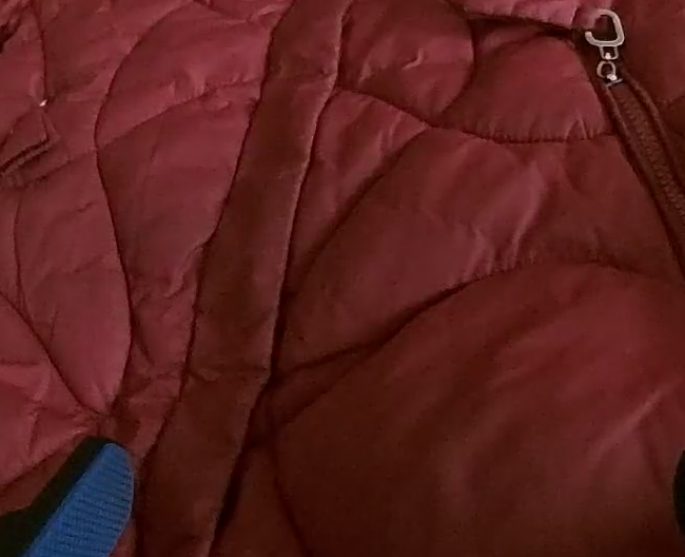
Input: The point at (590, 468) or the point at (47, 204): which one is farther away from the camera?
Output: It's the point at (47, 204).
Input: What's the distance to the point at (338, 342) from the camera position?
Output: Roughly 24.4 centimetres.
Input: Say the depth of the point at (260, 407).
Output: Roughly 24.7 centimetres from the viewpoint.
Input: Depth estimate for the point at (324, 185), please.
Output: Depth: 28.1 centimetres.
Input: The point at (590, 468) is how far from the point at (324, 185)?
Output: Straight line: 16.4 centimetres.
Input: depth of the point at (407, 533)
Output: The point at (407, 533) sits about 18.7 centimetres away.
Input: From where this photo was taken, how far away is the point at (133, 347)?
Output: The camera is 26.9 centimetres from the point at (133, 347).
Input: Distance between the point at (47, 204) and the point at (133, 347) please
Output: About 8.3 centimetres apart.
